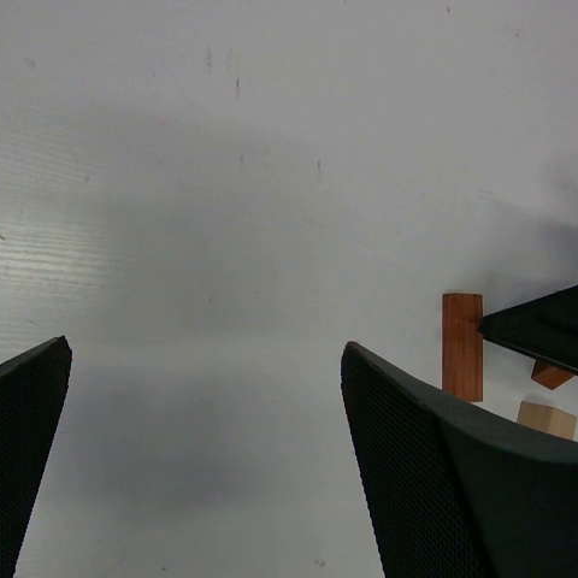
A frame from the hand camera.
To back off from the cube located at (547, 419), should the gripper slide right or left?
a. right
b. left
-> b. left
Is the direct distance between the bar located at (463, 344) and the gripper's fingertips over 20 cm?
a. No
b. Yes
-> b. Yes
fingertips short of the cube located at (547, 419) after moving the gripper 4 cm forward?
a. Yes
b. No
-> a. Yes
